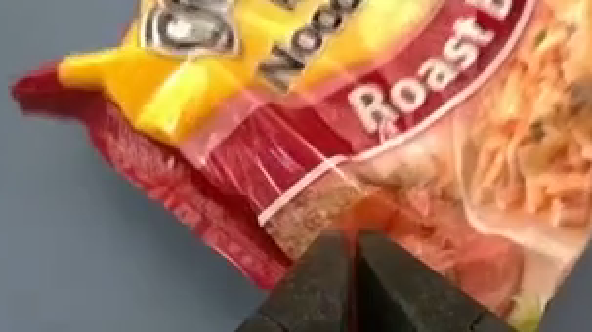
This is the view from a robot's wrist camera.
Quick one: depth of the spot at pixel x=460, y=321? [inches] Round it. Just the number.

3

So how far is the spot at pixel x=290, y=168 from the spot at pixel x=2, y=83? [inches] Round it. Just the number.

4

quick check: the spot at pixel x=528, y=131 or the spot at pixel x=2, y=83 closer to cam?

spot at pixel x=528, y=131

